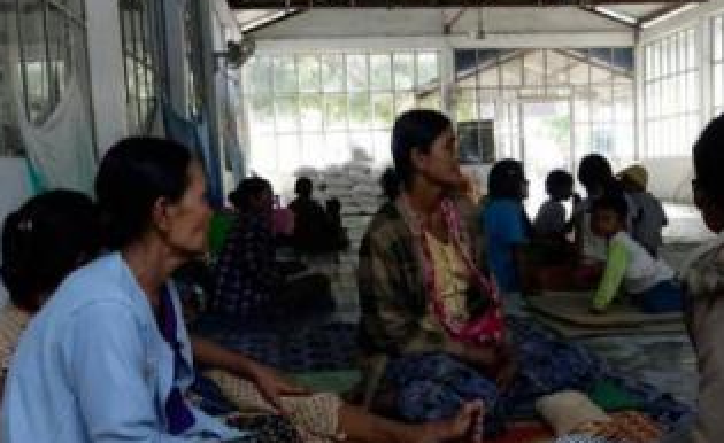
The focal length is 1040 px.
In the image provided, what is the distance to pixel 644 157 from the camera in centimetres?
1866

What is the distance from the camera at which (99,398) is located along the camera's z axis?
1932mm

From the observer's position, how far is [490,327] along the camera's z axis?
3165 mm

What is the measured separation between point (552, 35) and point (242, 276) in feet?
44.5

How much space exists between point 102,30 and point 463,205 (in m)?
3.30

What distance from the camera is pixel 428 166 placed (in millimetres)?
2993

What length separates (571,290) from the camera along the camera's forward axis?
6.14m

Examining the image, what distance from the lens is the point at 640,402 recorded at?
3352 mm

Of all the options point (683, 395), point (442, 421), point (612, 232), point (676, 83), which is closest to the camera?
point (442, 421)

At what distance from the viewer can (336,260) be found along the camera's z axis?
31.1ft

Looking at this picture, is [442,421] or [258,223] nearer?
[442,421]

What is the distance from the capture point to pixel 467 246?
318 cm

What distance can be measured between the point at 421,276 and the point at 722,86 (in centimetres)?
1419

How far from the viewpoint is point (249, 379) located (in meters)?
2.79

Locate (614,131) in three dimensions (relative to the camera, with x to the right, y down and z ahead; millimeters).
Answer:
(4627, -1643, 18894)

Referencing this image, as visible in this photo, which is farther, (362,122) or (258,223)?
(362,122)

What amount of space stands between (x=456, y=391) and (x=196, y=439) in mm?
968

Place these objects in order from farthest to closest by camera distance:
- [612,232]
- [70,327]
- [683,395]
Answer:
1. [612,232]
2. [683,395]
3. [70,327]

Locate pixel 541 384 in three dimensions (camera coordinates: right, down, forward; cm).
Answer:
(58, 53, 332)

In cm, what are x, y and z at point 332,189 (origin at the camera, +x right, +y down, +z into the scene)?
(-48, -53, 1748)

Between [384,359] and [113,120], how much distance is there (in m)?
3.18

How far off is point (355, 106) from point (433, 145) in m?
15.1

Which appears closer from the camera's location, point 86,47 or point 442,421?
point 442,421
